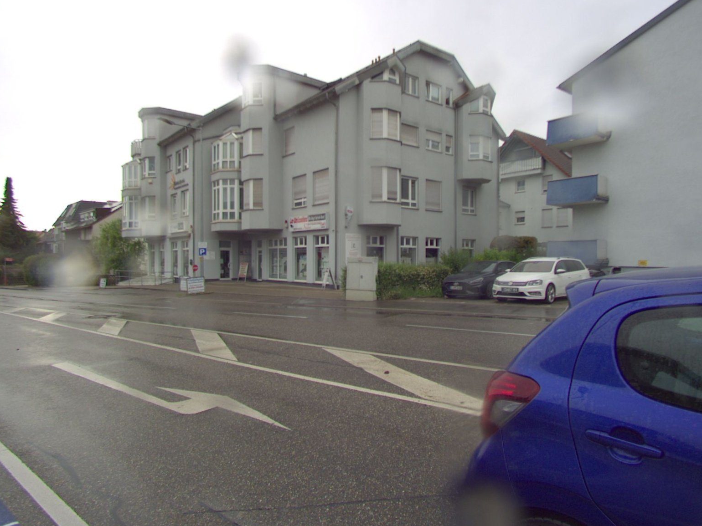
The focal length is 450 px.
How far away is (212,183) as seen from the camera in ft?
91.2

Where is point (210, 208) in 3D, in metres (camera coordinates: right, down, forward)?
(-8.95, -3.38, 28.52)

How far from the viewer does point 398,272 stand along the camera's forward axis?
17.2 metres

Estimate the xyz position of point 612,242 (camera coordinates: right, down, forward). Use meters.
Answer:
(11.12, -0.84, 19.82)

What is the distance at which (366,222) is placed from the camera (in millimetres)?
22313

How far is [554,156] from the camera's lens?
39.5 m

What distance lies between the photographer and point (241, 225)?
88.3ft

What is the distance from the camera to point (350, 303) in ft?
53.9

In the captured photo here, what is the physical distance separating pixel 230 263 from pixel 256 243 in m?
2.44

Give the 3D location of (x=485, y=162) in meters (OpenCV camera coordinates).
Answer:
(8.01, -5.84, 27.44)

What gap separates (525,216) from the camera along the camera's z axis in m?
39.9

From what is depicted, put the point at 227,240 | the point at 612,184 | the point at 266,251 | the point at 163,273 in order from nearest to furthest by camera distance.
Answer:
1. the point at 612,184
2. the point at 266,251
3. the point at 227,240
4. the point at 163,273

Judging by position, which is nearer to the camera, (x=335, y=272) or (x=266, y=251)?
(x=335, y=272)

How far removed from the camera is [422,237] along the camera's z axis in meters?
25.8

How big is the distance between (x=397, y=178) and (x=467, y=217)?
7589 millimetres

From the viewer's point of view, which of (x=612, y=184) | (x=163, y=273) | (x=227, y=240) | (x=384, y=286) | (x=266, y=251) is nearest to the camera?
(x=384, y=286)

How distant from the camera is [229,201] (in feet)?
88.4

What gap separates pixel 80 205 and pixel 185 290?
190ft

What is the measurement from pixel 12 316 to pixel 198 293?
8.40m

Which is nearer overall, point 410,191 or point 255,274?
point 410,191

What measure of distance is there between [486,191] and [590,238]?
1002cm

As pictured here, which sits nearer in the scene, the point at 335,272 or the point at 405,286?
the point at 405,286

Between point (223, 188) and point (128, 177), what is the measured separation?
11531 mm
